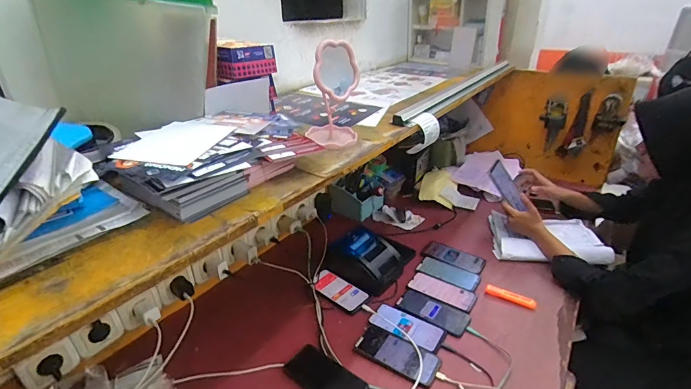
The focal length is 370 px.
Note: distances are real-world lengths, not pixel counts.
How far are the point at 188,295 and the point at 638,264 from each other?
3.553 feet

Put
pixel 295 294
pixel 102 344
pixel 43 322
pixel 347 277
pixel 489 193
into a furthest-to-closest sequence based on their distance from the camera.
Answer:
pixel 489 193 → pixel 347 277 → pixel 295 294 → pixel 102 344 → pixel 43 322

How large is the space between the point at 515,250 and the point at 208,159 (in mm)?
945

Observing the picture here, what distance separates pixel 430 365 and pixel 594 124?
1.237 metres

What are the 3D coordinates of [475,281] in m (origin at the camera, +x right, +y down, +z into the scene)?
(0.346, 0.232, 0.993)

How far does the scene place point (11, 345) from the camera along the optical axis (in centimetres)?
29.8

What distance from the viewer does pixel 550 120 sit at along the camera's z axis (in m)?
1.507

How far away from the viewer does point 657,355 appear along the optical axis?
0.990 metres

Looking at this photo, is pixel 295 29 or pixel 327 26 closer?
pixel 295 29

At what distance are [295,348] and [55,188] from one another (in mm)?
565

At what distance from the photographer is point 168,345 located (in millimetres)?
722

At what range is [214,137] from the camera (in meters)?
0.525

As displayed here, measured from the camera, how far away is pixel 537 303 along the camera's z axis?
3.030 ft

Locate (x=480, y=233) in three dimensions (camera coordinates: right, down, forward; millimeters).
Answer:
(437, 125, 1205)

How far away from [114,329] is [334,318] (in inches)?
17.75

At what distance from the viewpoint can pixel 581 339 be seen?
106.8cm

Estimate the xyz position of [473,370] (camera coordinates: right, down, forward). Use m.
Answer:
(0.258, 0.356, 0.752)

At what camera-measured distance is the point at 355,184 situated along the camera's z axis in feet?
4.271

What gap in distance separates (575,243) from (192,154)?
44.05 inches

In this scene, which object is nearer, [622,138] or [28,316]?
[28,316]

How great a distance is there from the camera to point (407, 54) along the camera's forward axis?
1668 millimetres

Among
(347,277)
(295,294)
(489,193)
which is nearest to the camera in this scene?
(295,294)

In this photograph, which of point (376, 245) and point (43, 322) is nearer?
point (43, 322)
